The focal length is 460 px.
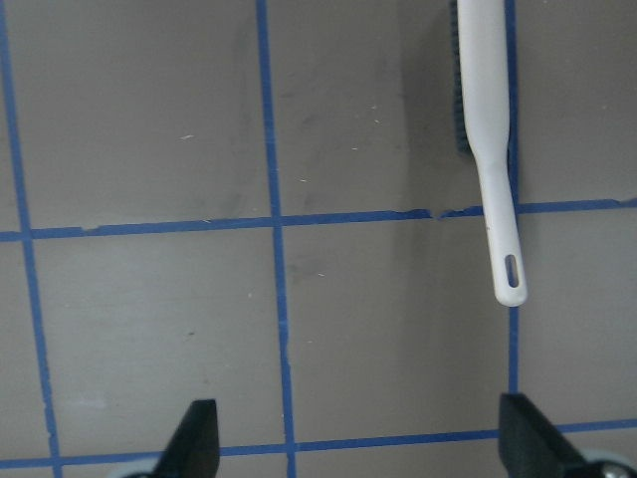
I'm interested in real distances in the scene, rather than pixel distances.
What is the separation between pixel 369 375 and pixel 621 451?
29.1 centimetres

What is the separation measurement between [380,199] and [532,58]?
199 millimetres

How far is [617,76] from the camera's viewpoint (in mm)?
448

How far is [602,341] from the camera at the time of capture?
482 millimetres

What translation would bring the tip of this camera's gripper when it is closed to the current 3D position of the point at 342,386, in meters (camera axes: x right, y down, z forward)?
(0.012, 0.094, 0.319)

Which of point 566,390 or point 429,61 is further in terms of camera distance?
point 566,390

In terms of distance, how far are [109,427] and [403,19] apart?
1.647ft

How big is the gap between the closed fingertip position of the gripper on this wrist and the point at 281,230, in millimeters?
309

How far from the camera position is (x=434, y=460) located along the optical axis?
19.41 inches

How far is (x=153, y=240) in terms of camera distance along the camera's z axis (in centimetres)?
45.5

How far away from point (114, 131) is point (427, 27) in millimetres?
314

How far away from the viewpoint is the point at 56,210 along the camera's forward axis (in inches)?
17.67

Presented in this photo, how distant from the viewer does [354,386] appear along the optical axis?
0.48 m

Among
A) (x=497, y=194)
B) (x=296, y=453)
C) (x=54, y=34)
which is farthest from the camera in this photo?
(x=296, y=453)

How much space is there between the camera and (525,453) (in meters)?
0.13

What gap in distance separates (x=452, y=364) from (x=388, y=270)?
12.1cm

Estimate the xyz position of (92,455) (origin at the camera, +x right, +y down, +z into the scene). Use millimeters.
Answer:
(-238, 225, 481)

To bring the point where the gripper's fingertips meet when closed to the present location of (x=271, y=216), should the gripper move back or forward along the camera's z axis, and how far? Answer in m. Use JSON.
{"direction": "forward", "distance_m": 0.295}

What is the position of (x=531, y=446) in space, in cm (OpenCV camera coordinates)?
(5.6, 5.5, 12.2)

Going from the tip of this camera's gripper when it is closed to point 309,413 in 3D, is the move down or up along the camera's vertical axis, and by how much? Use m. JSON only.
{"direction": "down", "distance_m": 0.123}

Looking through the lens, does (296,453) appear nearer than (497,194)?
No

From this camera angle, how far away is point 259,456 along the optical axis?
48.6cm

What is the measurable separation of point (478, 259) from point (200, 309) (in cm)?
28.5

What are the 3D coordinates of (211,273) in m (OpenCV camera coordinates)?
(-0.108, 0.033, 0.461)

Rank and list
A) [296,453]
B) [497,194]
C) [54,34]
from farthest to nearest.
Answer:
1. [296,453]
2. [54,34]
3. [497,194]

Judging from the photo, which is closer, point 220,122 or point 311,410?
point 220,122

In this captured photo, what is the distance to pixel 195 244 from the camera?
1.499ft
